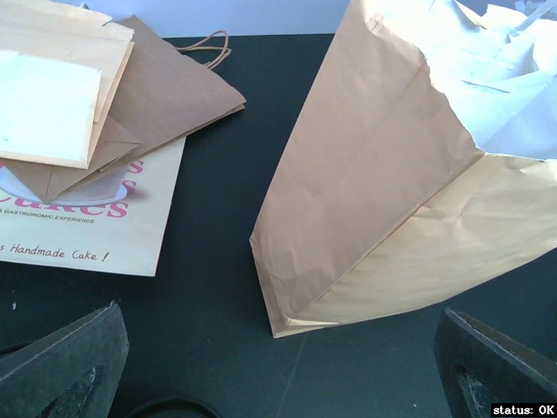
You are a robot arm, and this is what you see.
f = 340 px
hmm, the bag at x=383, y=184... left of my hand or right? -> Right.
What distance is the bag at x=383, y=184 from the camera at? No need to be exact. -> 168mm.
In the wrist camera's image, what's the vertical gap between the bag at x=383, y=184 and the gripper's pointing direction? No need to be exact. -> 11mm up.
